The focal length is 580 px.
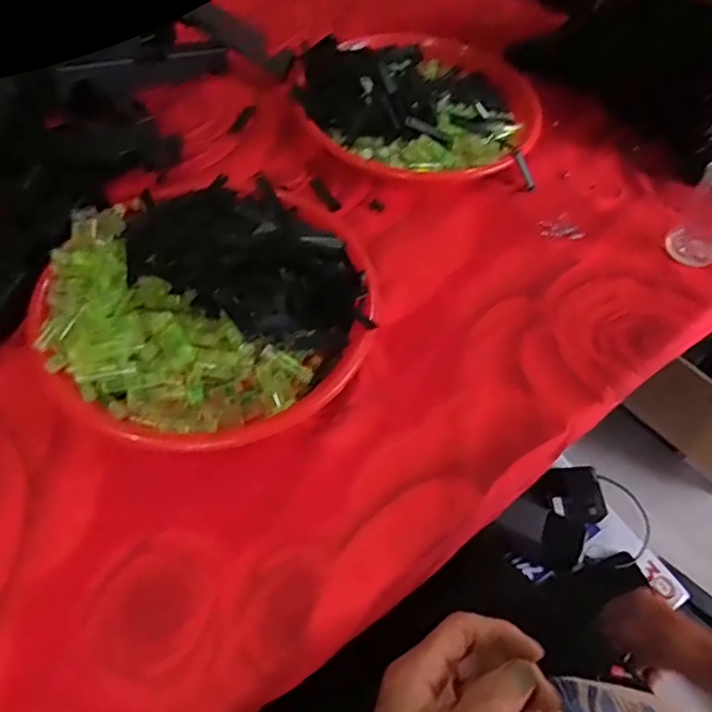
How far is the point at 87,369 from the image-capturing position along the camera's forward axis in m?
0.401

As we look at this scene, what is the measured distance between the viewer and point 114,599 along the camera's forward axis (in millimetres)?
343

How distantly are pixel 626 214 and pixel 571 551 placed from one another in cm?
44.1

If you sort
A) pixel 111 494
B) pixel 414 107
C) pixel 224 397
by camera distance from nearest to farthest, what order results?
pixel 111 494, pixel 224 397, pixel 414 107

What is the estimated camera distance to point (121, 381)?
404 mm

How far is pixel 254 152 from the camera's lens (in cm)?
58.1

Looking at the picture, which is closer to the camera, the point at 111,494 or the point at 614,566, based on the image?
the point at 111,494

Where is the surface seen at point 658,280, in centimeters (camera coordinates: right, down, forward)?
(26.7, -6.6, 50.9)

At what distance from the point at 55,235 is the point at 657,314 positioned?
0.514 m

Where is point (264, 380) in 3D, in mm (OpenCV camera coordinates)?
(-67, 18, 422)

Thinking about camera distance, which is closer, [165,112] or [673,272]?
[673,272]

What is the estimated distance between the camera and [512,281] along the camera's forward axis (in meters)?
0.506

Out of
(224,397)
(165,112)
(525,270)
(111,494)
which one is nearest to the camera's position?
(111,494)

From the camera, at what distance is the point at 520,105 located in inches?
24.86

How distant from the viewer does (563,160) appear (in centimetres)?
61.7

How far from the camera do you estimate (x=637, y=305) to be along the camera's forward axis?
48.5 centimetres

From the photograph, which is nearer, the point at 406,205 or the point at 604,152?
the point at 406,205

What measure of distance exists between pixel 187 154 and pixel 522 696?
551 millimetres

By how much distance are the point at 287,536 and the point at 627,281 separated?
36.1cm

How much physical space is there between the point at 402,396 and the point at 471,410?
52 mm

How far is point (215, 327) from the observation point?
421 millimetres

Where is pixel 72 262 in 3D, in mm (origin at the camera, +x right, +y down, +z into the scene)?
(-218, -72, 444)

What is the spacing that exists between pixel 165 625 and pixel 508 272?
379 millimetres
